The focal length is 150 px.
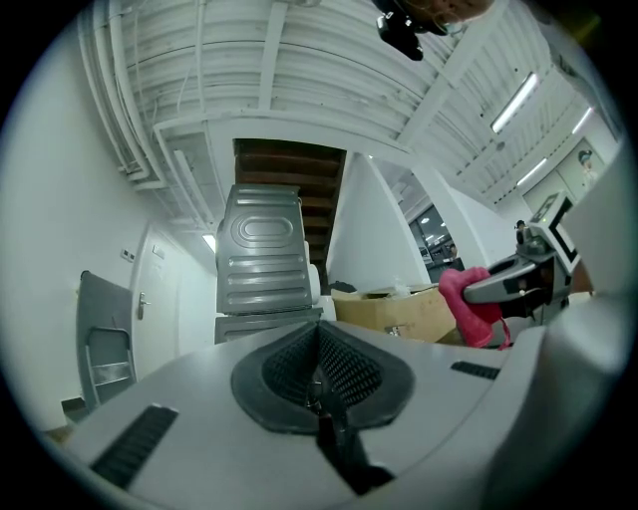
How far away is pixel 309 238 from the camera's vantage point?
7.180 feet

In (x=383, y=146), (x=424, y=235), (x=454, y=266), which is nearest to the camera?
(x=454, y=266)

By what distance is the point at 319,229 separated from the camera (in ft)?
6.988

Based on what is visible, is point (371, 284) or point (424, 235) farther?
point (424, 235)

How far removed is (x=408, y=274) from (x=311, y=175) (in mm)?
1548

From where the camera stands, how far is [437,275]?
113.2 centimetres

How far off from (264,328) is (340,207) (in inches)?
71.53

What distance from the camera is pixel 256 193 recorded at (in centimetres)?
93.0

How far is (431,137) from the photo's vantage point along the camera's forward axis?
5.076ft

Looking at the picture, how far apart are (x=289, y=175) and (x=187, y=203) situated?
4.905 feet

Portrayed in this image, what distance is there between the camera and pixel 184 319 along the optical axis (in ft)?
6.630

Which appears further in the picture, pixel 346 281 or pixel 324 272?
pixel 324 272

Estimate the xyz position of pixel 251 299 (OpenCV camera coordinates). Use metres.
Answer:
(-0.310, 0.234, 0.665)

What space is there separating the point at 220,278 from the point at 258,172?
1398mm

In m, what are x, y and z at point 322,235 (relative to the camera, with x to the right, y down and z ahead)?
(0.085, -0.224, 2.262)

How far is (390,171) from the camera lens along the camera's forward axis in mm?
2148

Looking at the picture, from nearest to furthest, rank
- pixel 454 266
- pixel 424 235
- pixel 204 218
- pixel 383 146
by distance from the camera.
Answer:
1. pixel 454 266
2. pixel 383 146
3. pixel 204 218
4. pixel 424 235

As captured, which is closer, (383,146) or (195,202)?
(383,146)

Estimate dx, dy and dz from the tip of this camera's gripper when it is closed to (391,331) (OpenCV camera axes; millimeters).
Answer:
(261, 240, 363)

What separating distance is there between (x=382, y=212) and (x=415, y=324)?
1073 millimetres

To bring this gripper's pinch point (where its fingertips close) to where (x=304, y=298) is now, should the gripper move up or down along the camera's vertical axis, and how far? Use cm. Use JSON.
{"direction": "down", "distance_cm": 19.0}

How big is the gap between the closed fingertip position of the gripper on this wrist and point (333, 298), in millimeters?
898

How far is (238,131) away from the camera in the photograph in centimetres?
108.6

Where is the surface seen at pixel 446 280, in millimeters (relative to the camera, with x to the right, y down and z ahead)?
(197, 46, 185)

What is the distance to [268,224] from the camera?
0.861m

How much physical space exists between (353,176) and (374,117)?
0.775m

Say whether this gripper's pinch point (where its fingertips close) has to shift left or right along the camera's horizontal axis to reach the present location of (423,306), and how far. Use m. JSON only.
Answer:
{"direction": "right", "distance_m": 0.474}
